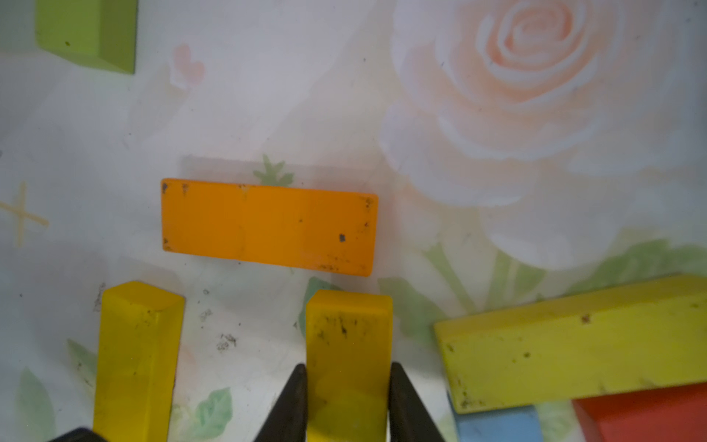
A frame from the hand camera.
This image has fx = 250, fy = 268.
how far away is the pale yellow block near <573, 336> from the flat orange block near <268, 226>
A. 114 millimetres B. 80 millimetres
A
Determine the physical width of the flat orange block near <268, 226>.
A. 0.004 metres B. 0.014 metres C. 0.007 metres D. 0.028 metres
D
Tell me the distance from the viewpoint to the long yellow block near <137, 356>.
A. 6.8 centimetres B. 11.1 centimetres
B
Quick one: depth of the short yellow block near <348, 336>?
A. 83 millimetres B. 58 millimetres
A
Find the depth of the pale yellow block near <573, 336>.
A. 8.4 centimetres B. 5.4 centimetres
A
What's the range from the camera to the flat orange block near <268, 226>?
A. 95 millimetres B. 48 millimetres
A
